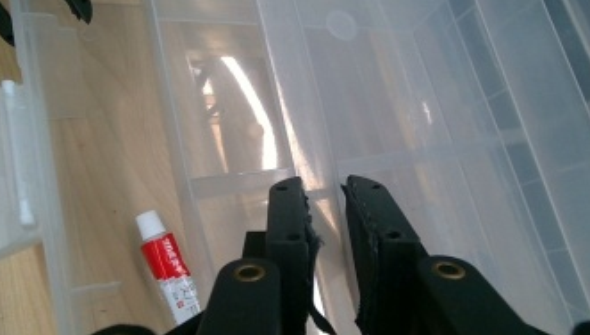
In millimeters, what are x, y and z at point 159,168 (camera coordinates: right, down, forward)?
(-95, 1, 270)

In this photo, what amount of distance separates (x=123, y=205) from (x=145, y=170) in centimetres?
2.8

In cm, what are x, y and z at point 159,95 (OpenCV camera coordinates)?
(-10.0, -5.3, 28.8)

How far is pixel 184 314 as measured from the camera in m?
0.23

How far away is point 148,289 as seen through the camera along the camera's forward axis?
241 mm

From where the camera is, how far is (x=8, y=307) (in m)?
0.21

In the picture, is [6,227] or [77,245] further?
[77,245]

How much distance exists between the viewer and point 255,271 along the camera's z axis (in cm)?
7.2

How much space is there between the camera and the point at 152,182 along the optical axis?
0.27 m

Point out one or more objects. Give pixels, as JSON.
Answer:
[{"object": "clear inner tray", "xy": [307, 102]}]

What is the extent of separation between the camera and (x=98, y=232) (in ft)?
0.79

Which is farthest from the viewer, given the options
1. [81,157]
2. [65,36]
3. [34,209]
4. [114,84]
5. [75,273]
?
[114,84]

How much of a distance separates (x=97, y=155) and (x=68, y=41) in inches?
3.41

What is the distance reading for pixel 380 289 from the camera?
79mm

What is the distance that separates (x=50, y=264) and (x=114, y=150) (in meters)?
0.13

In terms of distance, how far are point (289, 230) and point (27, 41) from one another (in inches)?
6.13

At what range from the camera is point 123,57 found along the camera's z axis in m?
0.29

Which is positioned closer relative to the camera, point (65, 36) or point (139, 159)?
point (65, 36)
